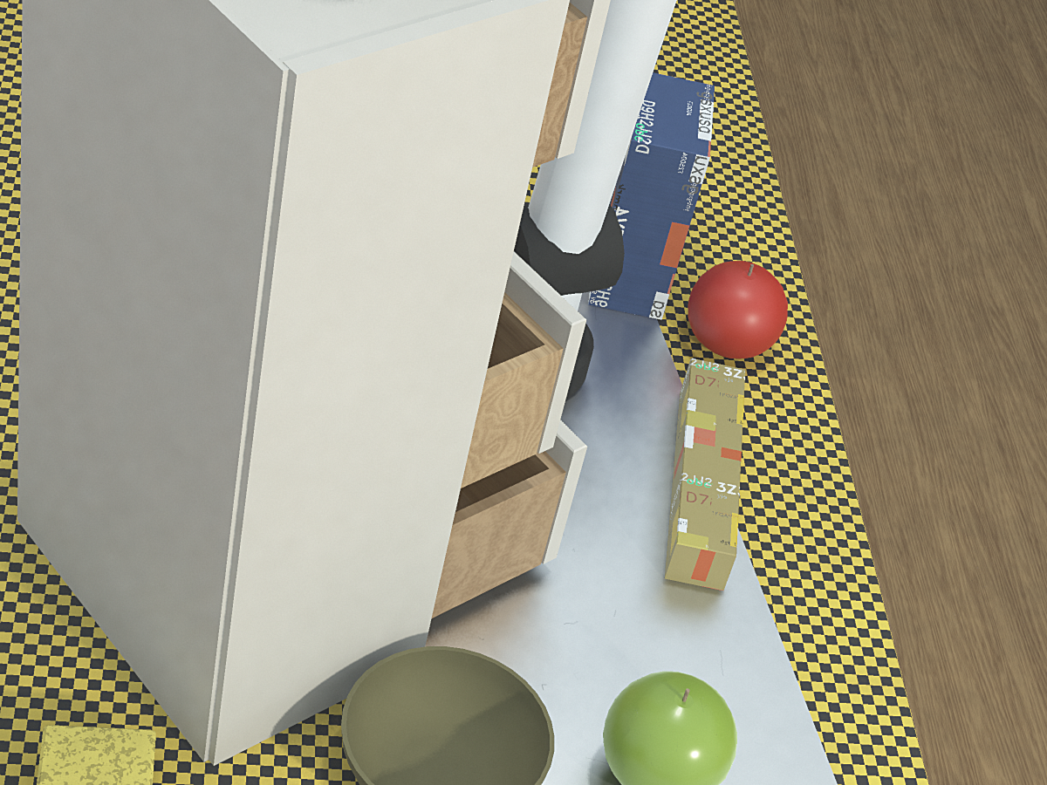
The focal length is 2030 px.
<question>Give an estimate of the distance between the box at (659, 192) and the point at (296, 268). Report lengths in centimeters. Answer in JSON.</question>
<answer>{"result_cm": 60.8}</answer>
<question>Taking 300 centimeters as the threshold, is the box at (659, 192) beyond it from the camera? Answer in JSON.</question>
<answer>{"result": false}</answer>
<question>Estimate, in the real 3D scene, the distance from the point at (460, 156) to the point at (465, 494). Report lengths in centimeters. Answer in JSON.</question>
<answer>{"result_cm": 46.1}</answer>
